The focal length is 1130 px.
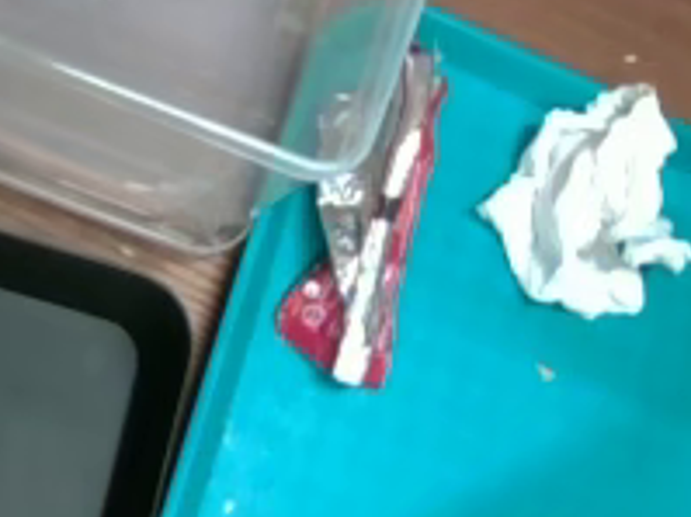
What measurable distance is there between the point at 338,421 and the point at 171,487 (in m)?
0.08

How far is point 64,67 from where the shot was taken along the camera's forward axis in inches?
13.65

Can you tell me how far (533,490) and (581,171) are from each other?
137 millimetres

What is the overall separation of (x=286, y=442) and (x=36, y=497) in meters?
0.10

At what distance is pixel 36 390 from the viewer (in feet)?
1.35

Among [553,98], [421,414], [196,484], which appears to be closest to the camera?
[196,484]

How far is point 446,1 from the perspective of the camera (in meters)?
0.54

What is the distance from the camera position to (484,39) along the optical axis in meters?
0.52

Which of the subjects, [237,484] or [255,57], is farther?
[255,57]

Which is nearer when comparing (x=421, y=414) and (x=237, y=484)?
(x=237, y=484)

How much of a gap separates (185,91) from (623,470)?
24.8cm

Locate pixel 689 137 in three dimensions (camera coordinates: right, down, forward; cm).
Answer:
(15.3, -5.4, 55.0)

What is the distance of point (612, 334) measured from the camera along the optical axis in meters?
0.52

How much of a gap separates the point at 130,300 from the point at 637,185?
0.23m

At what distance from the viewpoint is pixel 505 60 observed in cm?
52.2

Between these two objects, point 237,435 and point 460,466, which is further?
point 460,466

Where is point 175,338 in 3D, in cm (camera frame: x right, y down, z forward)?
(-6.6, 3.1, 43.2)

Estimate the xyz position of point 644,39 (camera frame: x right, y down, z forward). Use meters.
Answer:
(0.139, -0.103, 0.579)

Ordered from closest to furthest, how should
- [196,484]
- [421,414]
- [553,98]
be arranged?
1. [196,484]
2. [421,414]
3. [553,98]

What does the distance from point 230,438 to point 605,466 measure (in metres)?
0.17

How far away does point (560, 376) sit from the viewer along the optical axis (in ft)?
1.66

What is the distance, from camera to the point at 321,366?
460 mm

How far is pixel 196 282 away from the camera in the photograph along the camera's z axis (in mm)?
450
